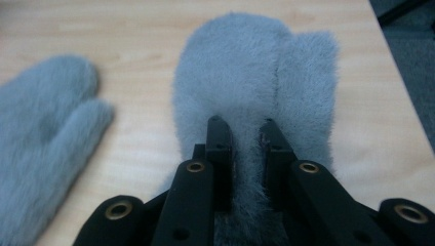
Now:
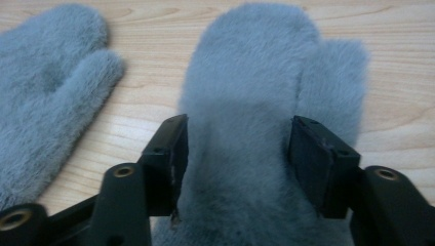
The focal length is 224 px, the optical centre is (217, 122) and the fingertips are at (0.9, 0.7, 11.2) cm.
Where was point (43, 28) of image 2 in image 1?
[39, 81]
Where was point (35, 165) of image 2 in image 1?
[33, 213]
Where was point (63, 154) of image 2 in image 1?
[58, 201]
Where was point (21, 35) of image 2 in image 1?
[18, 88]
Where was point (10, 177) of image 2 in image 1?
[12, 226]
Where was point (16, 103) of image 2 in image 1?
[16, 156]
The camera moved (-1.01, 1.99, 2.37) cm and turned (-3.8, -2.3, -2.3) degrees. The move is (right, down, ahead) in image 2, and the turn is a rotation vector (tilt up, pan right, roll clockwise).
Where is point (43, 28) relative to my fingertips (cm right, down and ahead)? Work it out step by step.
Same point in image 1: (39, 81)
Lens distortion: small
With the camera's turn undone = (39, 81) rotated by (3.8, 2.3, 2.3) degrees = (53, 60)
Disparity in y = 60 - 28 = 32 px
Pixels from centre = 60 - 122 = -62 px
Depth = (focal length * move down - pixels from centre * move ahead) / disparity = (224 * 1.99 - (-62) * 2.37) / 32 = (445.76 - (-146.94)) / 32 = 592.7 / 32 = 18.5 cm
Right of the camera: about -14.5 cm
Down from the camera: about -7.9 cm
Offset = (right, down, depth) - fingertips = (-14.5, -7.9, 18.5) - (0.9, 0.7, 11.2) = (-15.4, -8.6, 7.3) cm
Between the fingers? no
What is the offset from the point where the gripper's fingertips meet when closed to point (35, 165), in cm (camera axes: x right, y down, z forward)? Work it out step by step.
Same point in image 1: (33, 213)
Lens distortion: small
With the camera's turn undone = (33, 213) rotated by (3.8, 2.3, 2.3) degrees = (48, 187)
Disparity in y = 187 - 165 = 22 px
Pixels from centre = 187 - 122 = 65 px
Depth = (focal length * move down - pixels from centre * move ahead) / disparity = (224 * 1.99 - 65 * 2.37) / 22 = (445.76 - 154.05) / 22 = 291.71 / 22 = 13.3 cm
Right of the camera = (x - centre x) * depth / focal length = (35 - 217) * 13.3 / 224 = -10.8 cm
Down from the camera = (y - centre y) * depth / focal length = (165 - 122) * 13.3 / 224 = 2.6 cm
Offset = (right, down, depth) - fingertips = (-10.8, 2.6, 13.3) - (0.9, 0.7, 11.2) = (-11.7, 1.9, 2.1) cm
Between the fingers? no
